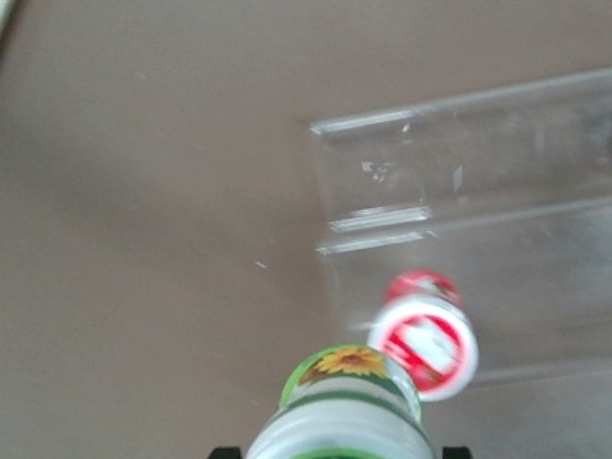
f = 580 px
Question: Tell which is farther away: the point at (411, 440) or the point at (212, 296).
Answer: My answer is the point at (212, 296).

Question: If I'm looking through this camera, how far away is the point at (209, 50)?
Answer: 0.469 m from the camera.

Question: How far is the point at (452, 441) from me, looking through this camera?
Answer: 0.329 m, roughly.

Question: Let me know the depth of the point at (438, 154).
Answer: Approximately 0.446 m.

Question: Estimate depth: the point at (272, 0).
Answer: It's 0.453 m away.

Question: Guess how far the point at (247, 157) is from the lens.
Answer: I'd estimate 0.476 m.

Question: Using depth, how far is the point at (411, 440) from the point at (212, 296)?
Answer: It comes to 0.381 m.

